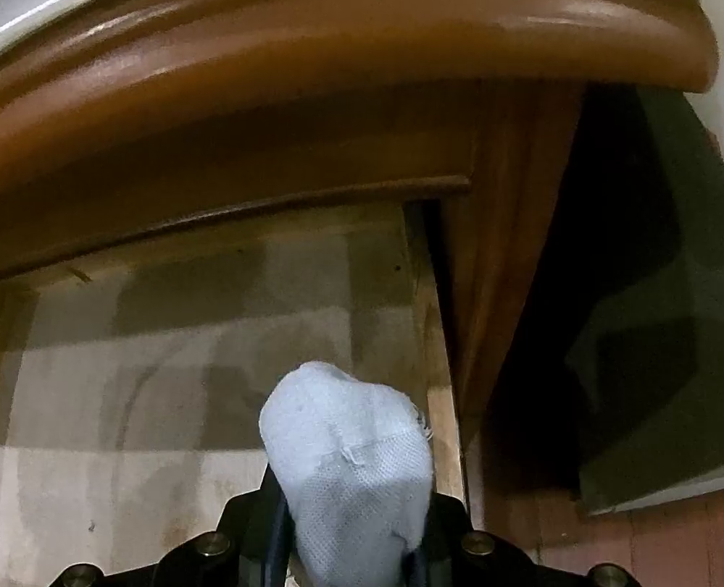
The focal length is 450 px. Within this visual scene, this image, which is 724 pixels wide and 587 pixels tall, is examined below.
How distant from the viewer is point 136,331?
0.956ft

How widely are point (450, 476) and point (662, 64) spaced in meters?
0.147

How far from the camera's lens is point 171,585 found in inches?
2.35

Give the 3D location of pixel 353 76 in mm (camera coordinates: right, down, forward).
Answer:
(-1, -35, 67)

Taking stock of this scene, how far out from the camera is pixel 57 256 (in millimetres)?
144

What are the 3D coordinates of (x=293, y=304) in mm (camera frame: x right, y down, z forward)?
(-44, 7, 286)

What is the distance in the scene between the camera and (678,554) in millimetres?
375

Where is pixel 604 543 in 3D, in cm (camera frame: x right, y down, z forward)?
(27.7, 27.0, 39.1)

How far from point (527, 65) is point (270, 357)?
0.762ft

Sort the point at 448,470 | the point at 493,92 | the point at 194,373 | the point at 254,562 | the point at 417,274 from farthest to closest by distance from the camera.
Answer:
1. the point at 194,373
2. the point at 417,274
3. the point at 448,470
4. the point at 493,92
5. the point at 254,562

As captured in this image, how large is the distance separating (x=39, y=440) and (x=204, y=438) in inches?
5.69

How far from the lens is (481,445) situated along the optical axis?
47.6cm

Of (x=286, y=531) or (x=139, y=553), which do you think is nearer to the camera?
(x=286, y=531)

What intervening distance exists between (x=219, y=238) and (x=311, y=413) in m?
0.247

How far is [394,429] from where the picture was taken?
3.68 inches

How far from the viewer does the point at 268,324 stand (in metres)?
0.280

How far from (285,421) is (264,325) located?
0.191 metres

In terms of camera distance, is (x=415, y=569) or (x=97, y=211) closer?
(x=415, y=569)

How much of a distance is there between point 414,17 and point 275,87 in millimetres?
25

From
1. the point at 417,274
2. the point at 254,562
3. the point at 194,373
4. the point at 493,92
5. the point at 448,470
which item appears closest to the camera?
the point at 254,562

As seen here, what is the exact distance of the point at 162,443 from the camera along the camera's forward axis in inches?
9.66

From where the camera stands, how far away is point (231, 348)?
0.274 meters

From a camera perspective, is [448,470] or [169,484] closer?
[448,470]
